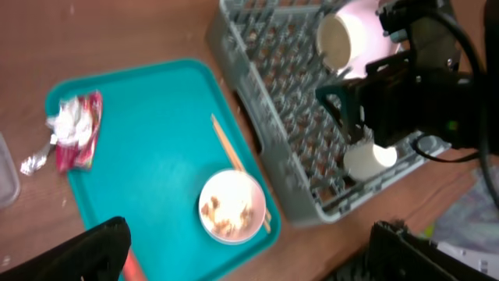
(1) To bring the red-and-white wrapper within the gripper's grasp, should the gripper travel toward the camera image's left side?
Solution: yes
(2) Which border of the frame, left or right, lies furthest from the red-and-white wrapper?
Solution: right
